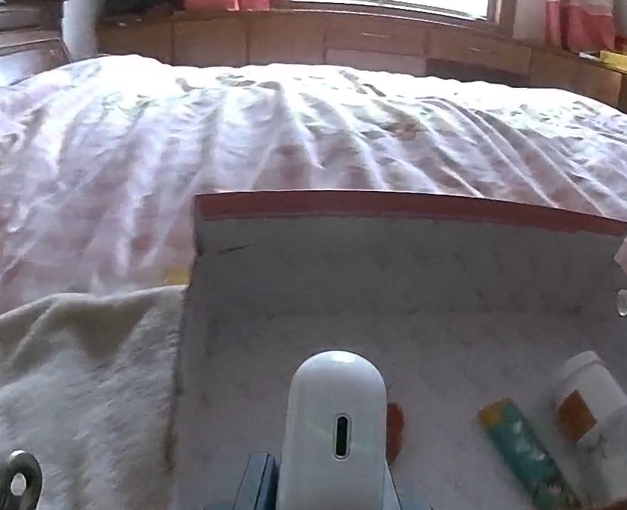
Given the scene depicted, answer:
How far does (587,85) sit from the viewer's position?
2149mm

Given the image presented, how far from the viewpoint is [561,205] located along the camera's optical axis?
451 millimetres

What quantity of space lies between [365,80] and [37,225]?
971mm

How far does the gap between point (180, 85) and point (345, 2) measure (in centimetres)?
185.8

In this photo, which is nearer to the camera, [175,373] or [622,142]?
[175,373]

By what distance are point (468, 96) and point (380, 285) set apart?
1093 mm

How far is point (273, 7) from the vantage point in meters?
2.448

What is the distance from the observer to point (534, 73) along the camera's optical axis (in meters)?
2.267

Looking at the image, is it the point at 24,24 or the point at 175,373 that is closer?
the point at 175,373

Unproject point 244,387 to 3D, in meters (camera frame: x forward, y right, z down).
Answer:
(0.248, -0.039, 0.073)

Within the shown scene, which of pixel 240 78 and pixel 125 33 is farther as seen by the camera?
pixel 125 33

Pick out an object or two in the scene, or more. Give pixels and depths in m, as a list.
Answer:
- white rounded case (335, 443): 0.081 m
- pink quilt (320, 145): 0.486 m
- red cardboard box (417, 212): 0.254 m

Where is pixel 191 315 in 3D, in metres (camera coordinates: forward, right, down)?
(0.225, -0.062, 0.029)

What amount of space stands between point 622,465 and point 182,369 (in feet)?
0.754

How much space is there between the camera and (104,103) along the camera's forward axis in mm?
738

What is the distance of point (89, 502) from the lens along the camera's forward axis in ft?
0.604

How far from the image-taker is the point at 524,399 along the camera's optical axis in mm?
247

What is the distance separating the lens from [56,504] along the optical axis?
0.180m
